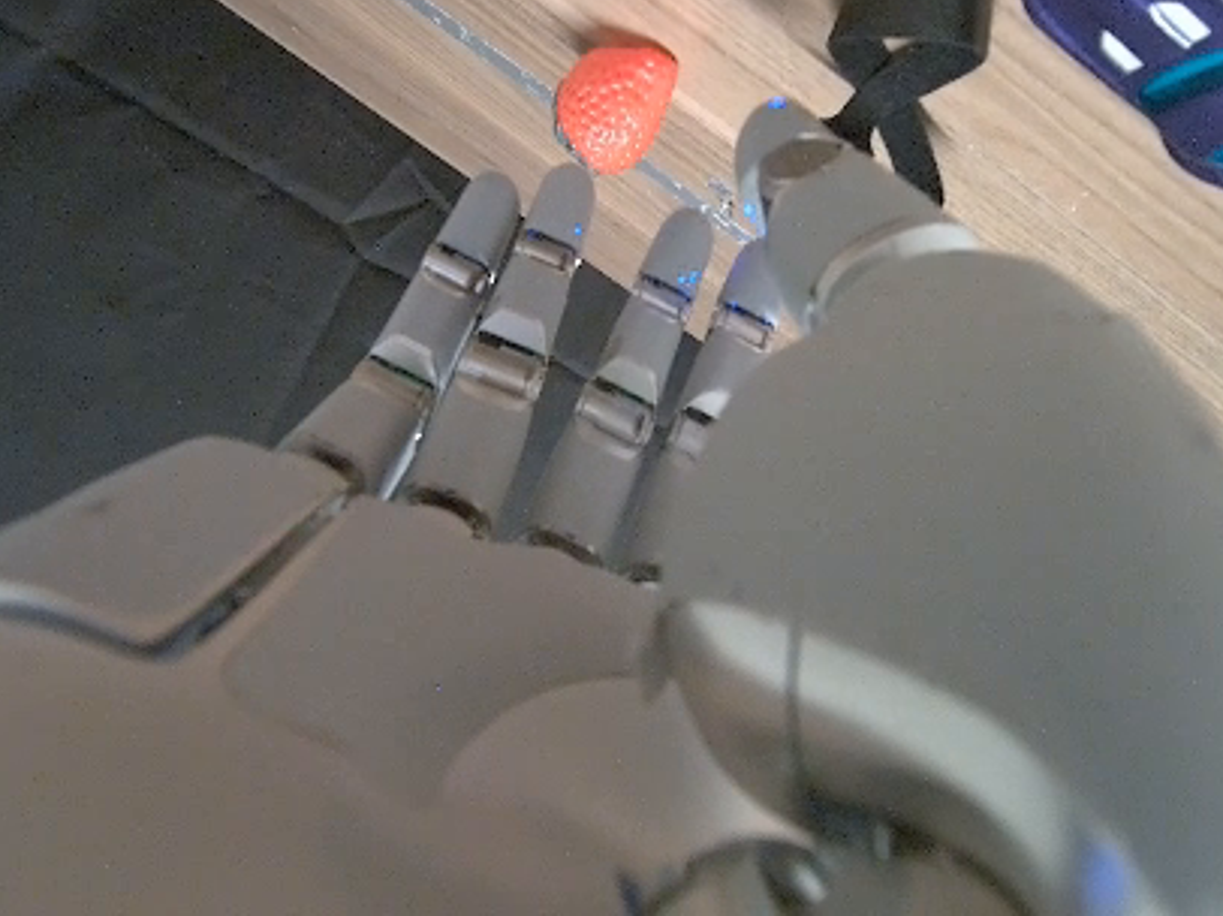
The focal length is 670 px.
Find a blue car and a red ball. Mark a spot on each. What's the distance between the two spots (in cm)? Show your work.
Blue car: at (1221, 31), depth ≈ 11.1 cm
Red ball: at (616, 97), depth ≈ 23.3 cm
Gap in the image plane ≈ 10.5 cm
Depth gap = 23.3 - 11.1 = 12.2 cm
Straight-line distance = √(gap in the image plane² + depth gap²) = √(10.5² + 12.2²) = 16.1 cm
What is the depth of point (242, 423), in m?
0.574
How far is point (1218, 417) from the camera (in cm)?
23.4
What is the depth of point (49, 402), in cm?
55.6
